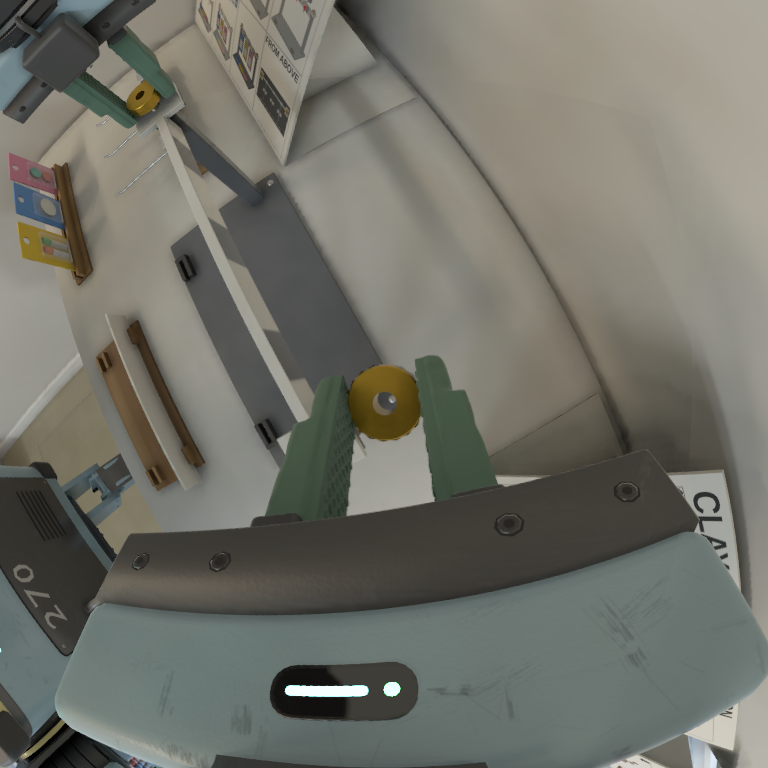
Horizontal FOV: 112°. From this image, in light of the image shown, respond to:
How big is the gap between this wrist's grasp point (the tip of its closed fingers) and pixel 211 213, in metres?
0.178

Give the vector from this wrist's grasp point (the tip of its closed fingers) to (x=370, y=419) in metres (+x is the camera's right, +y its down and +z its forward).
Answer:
(-0.005, 0.011, -0.008)

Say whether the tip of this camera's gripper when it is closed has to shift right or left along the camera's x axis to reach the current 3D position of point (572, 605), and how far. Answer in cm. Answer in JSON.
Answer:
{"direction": "right", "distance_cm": 2.4}

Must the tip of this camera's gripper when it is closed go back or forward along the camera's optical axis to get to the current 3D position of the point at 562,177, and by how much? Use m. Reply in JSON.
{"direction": "forward", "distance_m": 0.118}

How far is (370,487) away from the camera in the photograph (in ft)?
1.478

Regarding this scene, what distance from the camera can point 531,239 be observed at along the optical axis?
40.7 cm

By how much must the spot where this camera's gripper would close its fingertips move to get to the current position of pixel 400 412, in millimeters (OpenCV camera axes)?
(6, 9, -10)

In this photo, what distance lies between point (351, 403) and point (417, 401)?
0.024m

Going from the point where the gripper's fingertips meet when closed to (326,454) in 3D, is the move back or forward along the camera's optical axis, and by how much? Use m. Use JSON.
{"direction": "back", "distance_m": 0.046}

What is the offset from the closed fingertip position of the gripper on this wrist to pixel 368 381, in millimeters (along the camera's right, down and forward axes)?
(-6, -3, -9)

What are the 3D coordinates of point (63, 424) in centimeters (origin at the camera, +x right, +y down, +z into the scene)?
(-155.9, 19.7, 145.7)

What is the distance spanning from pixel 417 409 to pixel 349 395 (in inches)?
1.00

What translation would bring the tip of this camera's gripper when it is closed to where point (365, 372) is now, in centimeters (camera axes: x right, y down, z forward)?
(-0.7, -0.6, -0.9)

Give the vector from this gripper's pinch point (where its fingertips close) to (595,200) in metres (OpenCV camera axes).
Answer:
(0.162, -0.142, 0.095)

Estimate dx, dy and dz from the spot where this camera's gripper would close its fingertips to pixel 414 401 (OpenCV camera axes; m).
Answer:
(0.011, 0.005, -0.010)

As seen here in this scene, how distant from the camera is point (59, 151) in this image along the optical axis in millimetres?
466

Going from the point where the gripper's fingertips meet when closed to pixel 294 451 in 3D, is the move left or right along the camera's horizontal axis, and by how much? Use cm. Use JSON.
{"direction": "left", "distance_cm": 2.6}

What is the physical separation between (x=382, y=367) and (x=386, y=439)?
0.027 meters

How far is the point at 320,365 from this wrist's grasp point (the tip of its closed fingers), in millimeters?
294

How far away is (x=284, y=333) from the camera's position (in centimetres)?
43.9
